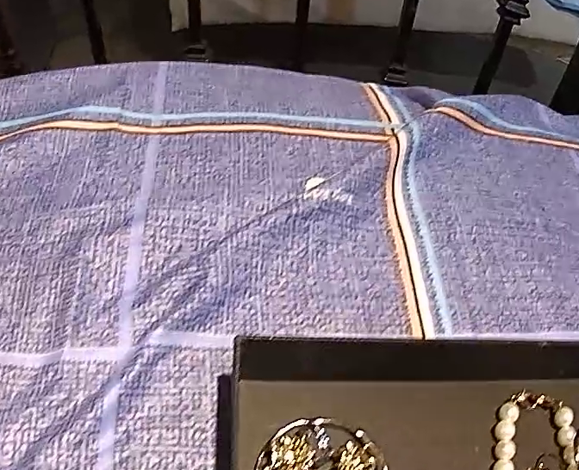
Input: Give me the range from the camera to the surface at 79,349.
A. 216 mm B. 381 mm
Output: A
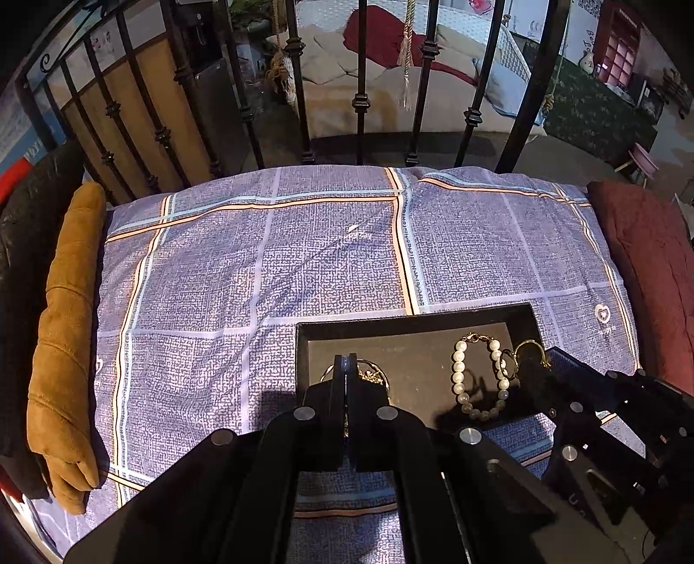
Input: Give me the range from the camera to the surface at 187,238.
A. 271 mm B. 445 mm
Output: A
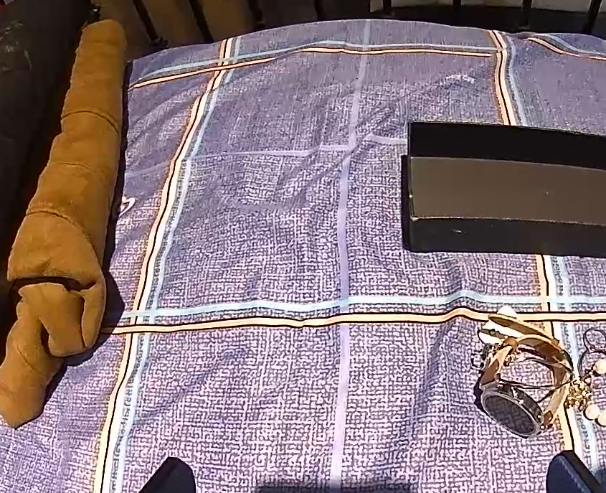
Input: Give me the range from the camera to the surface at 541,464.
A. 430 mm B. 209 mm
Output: B
